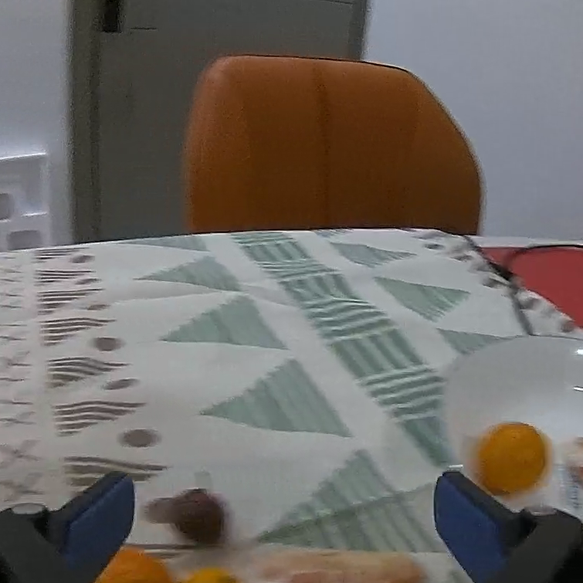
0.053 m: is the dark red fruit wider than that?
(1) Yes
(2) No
(2) No
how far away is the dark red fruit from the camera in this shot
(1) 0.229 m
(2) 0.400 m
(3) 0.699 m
(1) 0.229 m
